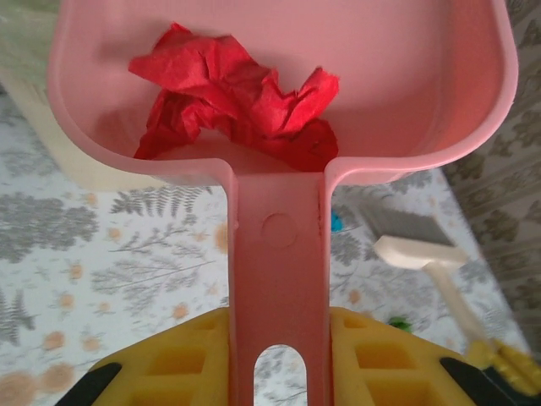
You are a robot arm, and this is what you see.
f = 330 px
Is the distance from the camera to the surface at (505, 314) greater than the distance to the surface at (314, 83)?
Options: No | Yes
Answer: Yes
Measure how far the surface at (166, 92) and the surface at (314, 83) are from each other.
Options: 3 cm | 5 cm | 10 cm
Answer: 5 cm
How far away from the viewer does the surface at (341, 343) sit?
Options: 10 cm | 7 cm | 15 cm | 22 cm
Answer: 7 cm
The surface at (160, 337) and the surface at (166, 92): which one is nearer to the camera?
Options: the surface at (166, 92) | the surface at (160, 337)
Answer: the surface at (160, 337)
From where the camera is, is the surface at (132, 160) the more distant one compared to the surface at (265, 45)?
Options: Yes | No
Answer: No
